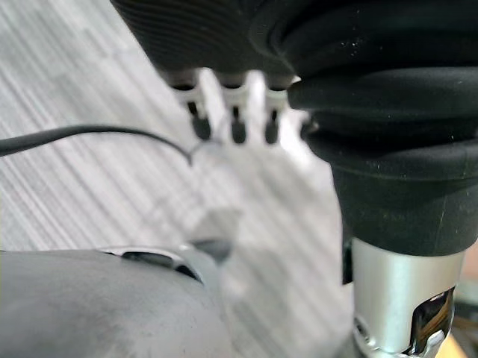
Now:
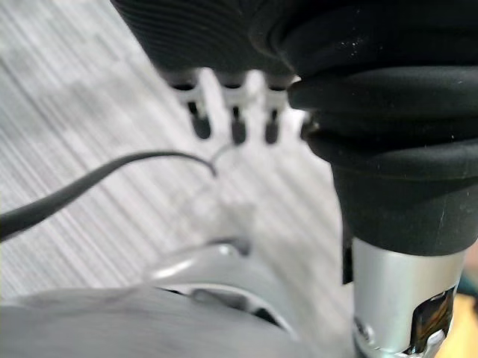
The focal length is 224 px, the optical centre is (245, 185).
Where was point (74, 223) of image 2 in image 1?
[50, 217]
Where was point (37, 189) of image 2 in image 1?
[13, 181]
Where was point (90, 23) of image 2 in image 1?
[81, 18]
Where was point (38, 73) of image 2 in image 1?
[23, 64]
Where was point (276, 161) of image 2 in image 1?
[260, 165]
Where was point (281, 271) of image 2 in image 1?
[259, 273]
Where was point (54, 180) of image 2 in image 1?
[31, 172]
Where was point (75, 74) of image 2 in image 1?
[61, 67]
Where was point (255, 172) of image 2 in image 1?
[238, 175]
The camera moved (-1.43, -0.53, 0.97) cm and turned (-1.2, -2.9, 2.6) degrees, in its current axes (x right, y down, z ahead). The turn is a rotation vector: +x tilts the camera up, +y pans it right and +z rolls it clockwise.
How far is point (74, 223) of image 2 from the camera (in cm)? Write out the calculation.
In image 1: (50, 217)
Lens distortion: small
Corrected for the turn = (50, 217) rotated by (1.2, 2.9, -2.6) degrees = (71, 219)
Parallax in y = 219 - 223 = -4 px, too small to triangulate
Depth: about 48.6 cm
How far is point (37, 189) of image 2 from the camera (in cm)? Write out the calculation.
In image 1: (13, 181)
Lens distortion: small
Corrected for the turn = (13, 181) rotated by (1.2, 2.9, -2.6) degrees = (35, 186)
Parallax in y = 186 - 189 = -3 px, too small to triangulate
Depth: about 47.9 cm
